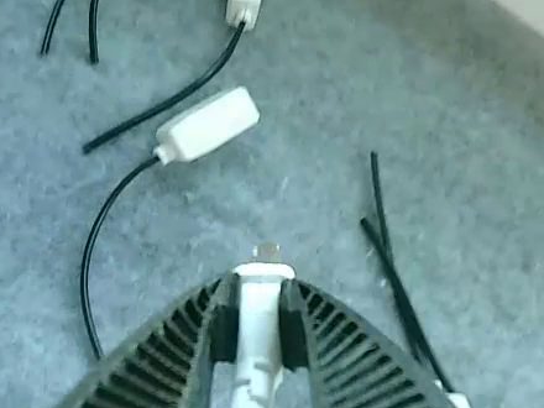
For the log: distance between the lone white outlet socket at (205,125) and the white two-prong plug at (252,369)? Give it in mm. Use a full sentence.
Taking depth into account, the lone white outlet socket at (205,125) and the white two-prong plug at (252,369) are 182 mm apart.
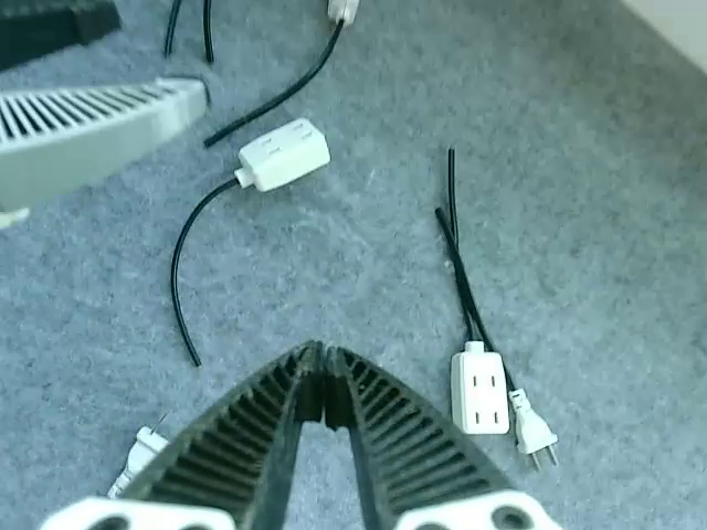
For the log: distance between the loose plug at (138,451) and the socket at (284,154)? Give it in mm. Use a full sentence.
Taking depth into account, the loose plug at (138,451) and the socket at (284,154) are 182 mm apart.
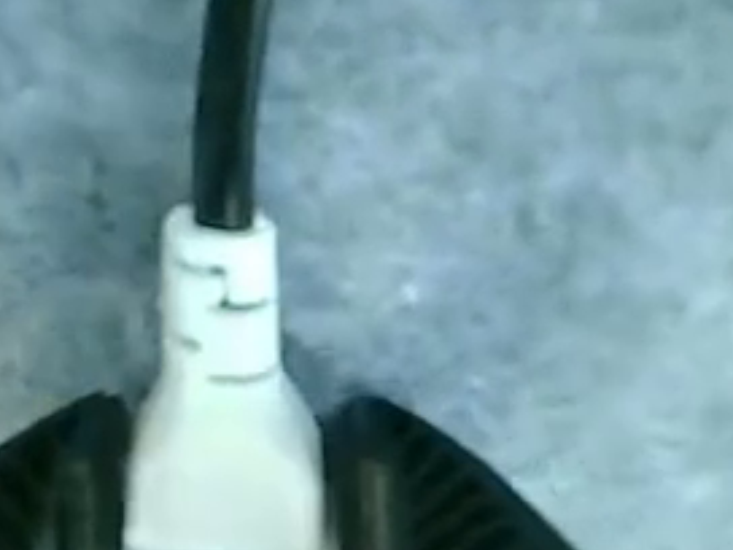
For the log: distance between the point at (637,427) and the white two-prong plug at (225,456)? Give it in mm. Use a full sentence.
Taking depth into account, the point at (637,427) and the white two-prong plug at (225,456) are 43 mm apart.
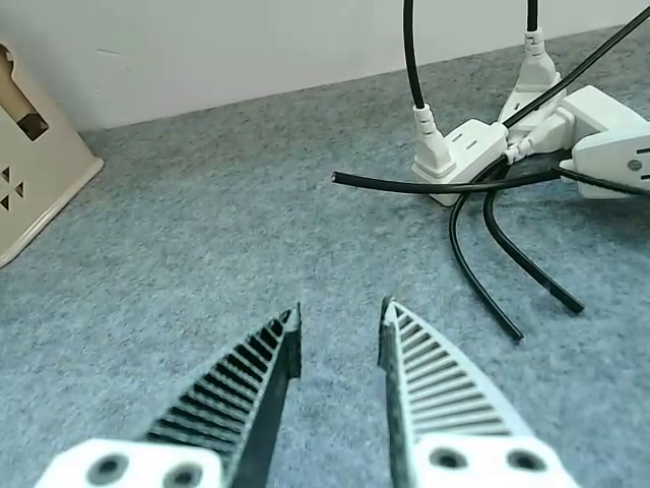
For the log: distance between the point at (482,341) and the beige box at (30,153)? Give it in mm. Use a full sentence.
Taking depth into account, the point at (482,341) and the beige box at (30,153) are 383 mm apart.
